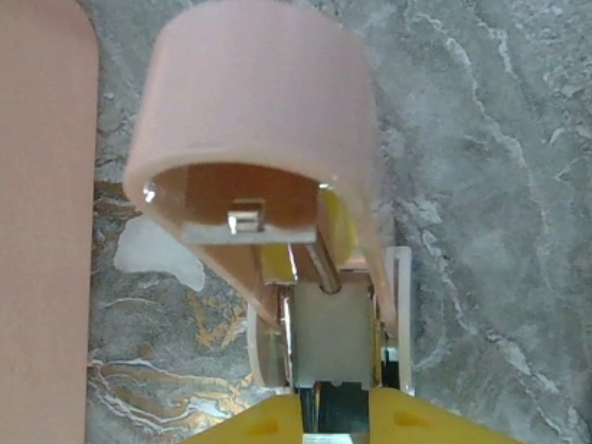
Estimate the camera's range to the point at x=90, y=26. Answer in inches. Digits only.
4.6

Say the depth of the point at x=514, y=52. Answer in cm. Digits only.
10.3

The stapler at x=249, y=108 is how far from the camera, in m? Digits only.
0.044

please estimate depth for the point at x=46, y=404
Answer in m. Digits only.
0.111

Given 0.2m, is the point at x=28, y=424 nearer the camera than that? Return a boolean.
true

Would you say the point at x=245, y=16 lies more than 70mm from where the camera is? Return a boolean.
false

